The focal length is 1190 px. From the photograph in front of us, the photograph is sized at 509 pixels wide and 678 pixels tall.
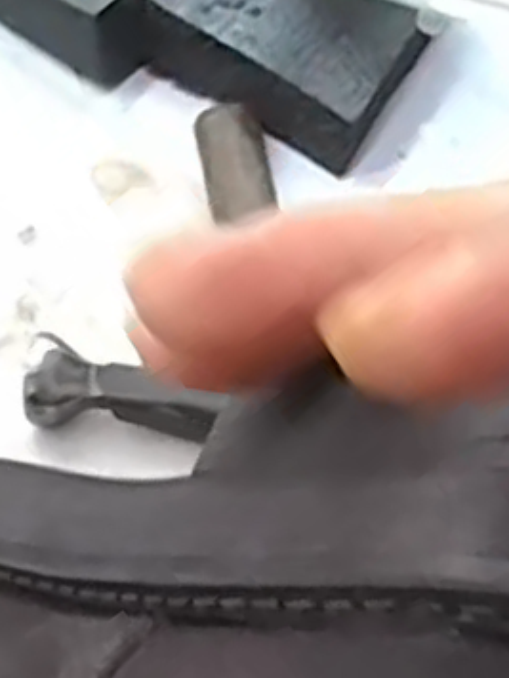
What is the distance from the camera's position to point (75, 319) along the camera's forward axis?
1.332ft

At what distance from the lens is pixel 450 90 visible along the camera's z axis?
45.7 centimetres

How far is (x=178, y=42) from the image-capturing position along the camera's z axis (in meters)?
0.44

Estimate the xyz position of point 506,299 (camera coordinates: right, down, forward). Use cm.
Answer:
(2.4, -0.4, 11.2)

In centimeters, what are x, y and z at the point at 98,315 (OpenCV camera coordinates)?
(-5.3, -0.8, 40.7)

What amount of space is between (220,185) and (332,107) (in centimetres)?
4.6

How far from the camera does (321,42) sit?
426mm

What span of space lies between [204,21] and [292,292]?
309mm

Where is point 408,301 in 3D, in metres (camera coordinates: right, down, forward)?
(0.015, -0.003, 0.112)

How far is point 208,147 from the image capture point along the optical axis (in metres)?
0.42

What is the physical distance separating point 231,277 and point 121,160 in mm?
308

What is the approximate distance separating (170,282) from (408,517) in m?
0.04

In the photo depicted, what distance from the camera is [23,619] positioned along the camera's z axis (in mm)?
185

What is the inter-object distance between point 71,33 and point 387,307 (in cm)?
34.9

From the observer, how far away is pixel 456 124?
45.0 cm

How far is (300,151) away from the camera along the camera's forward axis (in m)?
0.44

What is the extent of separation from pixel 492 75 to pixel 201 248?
345 millimetres

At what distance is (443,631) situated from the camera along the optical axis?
126 mm
